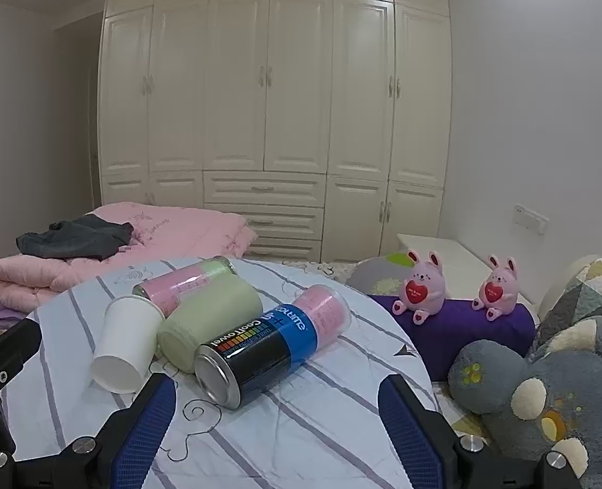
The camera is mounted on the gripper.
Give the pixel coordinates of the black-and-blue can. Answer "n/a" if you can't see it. (266, 350)
